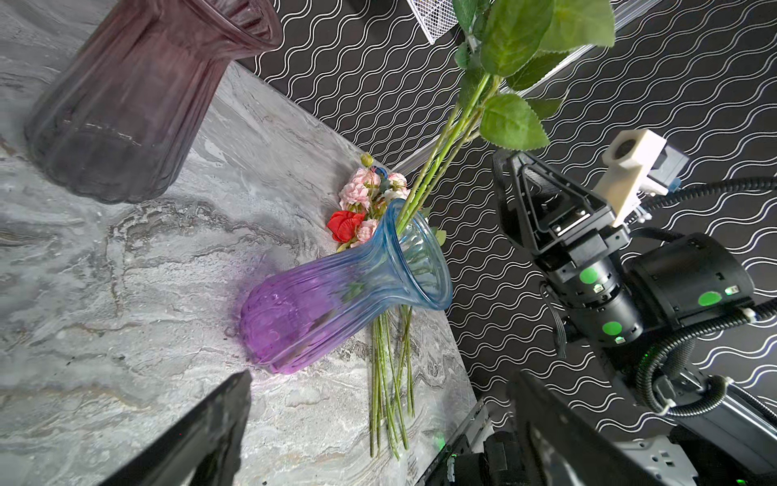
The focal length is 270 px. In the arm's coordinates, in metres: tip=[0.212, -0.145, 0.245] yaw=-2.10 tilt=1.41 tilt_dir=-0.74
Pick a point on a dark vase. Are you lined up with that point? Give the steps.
Dark vase: pixel (111, 127)
Where the gripper would land if it went straight down: (125, 467)
Offset right in the image ≈ -0.143 m
Offset up in the image ≈ 0.165 m
Image right, in the arm's axes = (cos(yaw), sin(yaw)) = (cos(-2.10), sin(-2.10)) = (-0.505, -0.863)
Image up, in the arm's axes = (-sin(yaw), cos(yaw)) = (0.863, -0.505)
Move = offset right × image right + offset up × image up = -0.143 × (-0.505, -0.863) + 0.165 × (0.863, -0.505) = (0.215, 0.040) m
Goal = tip + move = (0.212, -0.145) + (0.215, 0.040) = (0.427, -0.105) m
Length of the move = √(0.215² + 0.040²) = 0.219 m
Lined up (within 0.02 m)? 0.219 ≥ 0.02, so no
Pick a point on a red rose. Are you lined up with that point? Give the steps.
Red rose: pixel (344, 223)
Where the gripper would land if it went straight down: (125, 467)
Offset right in the image ≈ 0.132 m
Offset up in the image ≈ 0.343 m
Image right, in the arm's axes = (cos(yaw), sin(yaw)) = (cos(-2.10), sin(-2.10)) = (-0.505, -0.863)
Image up, in the arm's axes = (-sin(yaw), cos(yaw)) = (0.863, -0.505)
Move = offset right × image right + offset up × image up = 0.132 × (-0.505, -0.863) + 0.343 × (0.863, -0.505) = (0.229, -0.287) m
Goal = tip + move = (0.212, -0.145) + (0.229, -0.287) = (0.441, -0.432) m
Length of the move = √(0.229² + (-0.287)²) = 0.367 m
Lined up (within 0.02 m)? 0.367 ≥ 0.02, so no
